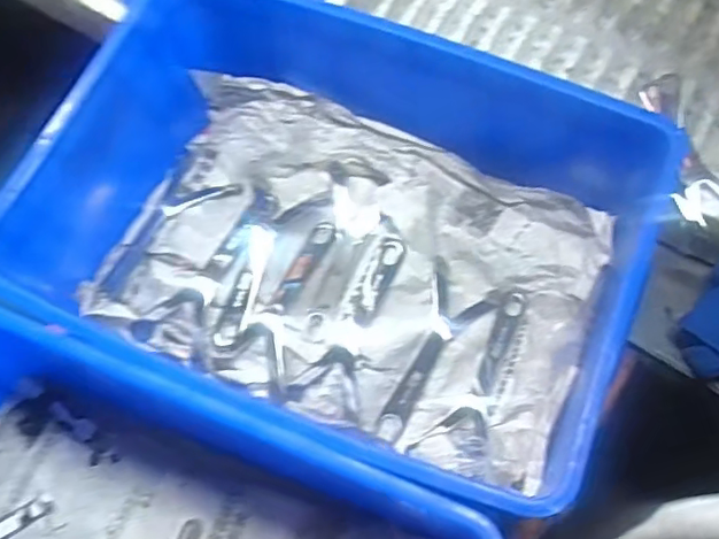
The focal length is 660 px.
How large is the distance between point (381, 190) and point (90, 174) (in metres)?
0.29

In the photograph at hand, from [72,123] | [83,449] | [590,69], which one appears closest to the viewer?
[72,123]

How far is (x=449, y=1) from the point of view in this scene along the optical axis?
0.82 metres

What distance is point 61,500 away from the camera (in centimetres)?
66.2

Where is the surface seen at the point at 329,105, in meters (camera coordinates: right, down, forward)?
(-0.030, -0.170, 0.707)

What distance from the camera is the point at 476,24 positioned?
32.00 inches

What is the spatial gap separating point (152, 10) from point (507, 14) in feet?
1.32

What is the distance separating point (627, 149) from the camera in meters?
0.58

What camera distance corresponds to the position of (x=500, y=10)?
0.80 metres

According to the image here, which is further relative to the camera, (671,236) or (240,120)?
(240,120)

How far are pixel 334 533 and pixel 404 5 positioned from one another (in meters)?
0.62

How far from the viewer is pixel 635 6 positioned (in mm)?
753

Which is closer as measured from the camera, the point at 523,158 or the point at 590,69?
the point at 523,158

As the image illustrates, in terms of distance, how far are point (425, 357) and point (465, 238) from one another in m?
0.13

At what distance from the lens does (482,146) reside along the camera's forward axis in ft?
2.34

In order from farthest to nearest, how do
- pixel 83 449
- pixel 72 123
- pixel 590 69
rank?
pixel 590 69 → pixel 83 449 → pixel 72 123

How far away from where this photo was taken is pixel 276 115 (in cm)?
71.6

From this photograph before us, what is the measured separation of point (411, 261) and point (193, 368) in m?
0.24

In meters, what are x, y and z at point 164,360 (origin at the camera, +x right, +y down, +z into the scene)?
(-0.190, 0.091, 0.667)

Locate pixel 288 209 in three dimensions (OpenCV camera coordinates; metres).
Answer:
(-0.072, -0.062, 0.709)

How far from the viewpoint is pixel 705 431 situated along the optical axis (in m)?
0.67

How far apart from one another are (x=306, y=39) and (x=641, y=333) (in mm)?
475

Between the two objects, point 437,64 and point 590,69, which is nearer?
point 437,64
